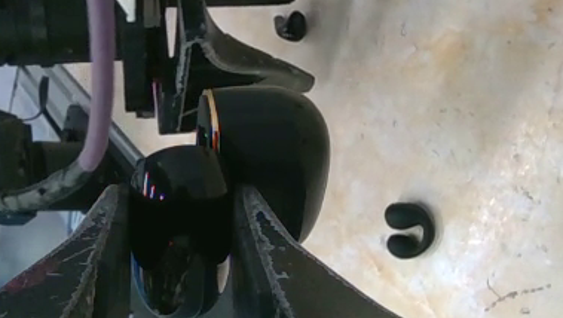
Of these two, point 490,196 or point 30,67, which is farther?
point 30,67

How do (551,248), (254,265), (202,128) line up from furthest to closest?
(551,248) → (202,128) → (254,265)

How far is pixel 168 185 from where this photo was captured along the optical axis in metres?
0.133

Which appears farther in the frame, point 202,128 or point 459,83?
point 459,83

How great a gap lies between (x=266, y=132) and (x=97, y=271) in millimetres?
60

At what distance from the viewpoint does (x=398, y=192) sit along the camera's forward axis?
32.8cm

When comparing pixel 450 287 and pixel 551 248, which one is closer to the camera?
pixel 551 248

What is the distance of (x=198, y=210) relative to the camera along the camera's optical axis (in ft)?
0.438

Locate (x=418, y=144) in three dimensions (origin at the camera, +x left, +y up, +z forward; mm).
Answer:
(-64, 7, 319)

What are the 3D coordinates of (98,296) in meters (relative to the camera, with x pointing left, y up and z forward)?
(0.025, -0.019, 0.088)

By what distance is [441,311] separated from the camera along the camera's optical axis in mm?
309

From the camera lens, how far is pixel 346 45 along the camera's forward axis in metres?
0.356

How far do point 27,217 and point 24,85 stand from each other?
30.3 centimetres

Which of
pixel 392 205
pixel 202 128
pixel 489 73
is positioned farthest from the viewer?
pixel 392 205

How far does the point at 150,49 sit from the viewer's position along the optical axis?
0.274 meters

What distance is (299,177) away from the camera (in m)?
0.148

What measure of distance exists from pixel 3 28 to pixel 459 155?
21.0cm

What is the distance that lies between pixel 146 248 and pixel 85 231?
1.07 inches

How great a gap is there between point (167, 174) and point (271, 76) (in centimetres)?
19.3

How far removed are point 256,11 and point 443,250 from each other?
0.199 metres

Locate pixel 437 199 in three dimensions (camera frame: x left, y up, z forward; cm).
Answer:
(-7.1, -1.8, 31.1)

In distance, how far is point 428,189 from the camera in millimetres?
315

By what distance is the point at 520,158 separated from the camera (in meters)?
0.279
